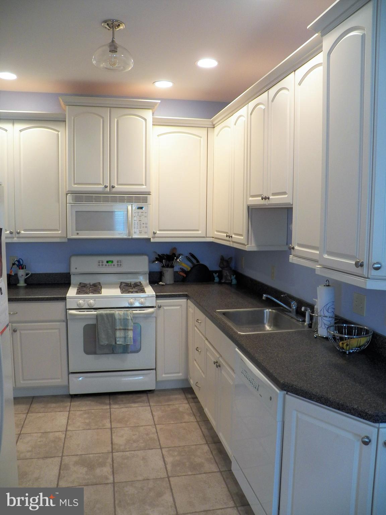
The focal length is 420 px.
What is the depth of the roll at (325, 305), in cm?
231.3
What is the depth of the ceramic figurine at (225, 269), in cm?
418.9
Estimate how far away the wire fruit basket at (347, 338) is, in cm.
207.2
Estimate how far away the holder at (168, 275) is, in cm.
411.3
